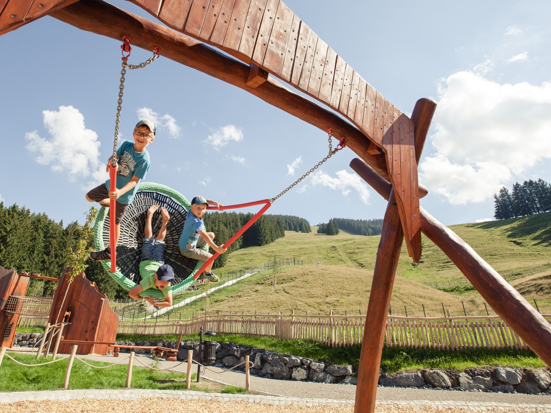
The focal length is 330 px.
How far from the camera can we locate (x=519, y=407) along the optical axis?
7.19m

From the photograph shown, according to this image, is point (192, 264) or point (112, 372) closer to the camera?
point (192, 264)

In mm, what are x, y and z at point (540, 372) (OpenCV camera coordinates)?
(7474, 4680, 9145)

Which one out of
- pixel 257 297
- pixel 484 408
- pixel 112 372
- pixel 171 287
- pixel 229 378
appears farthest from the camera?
pixel 257 297

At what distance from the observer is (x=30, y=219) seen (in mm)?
42924

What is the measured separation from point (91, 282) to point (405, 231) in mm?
15371

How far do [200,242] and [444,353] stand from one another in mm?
10899

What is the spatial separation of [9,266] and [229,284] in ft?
73.7

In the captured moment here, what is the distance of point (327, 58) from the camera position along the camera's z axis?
2381 mm

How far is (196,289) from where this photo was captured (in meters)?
39.4

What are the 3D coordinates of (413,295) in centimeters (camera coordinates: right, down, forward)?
(1128, 725, 2658)

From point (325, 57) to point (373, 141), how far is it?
0.76 metres

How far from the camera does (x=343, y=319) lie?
13935mm

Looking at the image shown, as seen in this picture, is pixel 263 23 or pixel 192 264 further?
pixel 192 264

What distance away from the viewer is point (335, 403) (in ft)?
26.6

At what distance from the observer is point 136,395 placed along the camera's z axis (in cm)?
795

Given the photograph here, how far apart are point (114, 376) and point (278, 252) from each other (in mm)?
56533

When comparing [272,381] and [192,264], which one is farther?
[272,381]

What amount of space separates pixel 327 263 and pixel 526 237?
1250 inches

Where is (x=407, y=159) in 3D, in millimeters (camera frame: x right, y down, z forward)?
(1136, -407, 2803)

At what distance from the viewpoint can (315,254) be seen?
61.4 metres

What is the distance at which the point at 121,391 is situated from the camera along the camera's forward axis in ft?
26.4

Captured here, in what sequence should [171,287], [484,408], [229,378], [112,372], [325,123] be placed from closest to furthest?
[325,123]
[171,287]
[484,408]
[112,372]
[229,378]
